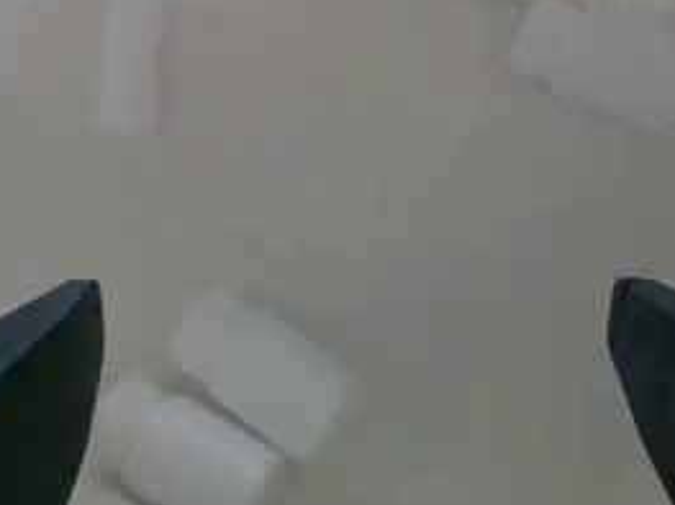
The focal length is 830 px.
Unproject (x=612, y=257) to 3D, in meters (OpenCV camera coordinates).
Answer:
(0.109, 0.001, 0.339)

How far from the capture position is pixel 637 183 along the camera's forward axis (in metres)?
0.344

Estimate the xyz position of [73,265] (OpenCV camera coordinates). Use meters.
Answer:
(-0.116, 0.005, 0.362)

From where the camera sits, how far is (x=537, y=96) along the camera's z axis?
1.167 ft

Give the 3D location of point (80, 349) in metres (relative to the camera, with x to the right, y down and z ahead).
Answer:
(-0.030, 0.011, 0.096)

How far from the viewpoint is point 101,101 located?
37.6 centimetres

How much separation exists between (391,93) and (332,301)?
9.5 centimetres

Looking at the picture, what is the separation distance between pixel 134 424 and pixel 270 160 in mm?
123

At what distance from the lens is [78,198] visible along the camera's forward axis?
368 mm

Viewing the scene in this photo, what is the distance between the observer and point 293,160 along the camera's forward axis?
36.1 centimetres

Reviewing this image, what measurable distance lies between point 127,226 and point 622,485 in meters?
0.224

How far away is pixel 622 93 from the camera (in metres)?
0.344

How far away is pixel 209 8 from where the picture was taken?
15.02 inches

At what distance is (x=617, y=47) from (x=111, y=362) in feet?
0.816

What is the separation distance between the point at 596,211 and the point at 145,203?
0.628 feet

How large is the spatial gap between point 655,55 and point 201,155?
0.196 meters

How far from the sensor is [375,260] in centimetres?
34.8

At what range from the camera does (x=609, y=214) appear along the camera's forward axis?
1.125ft
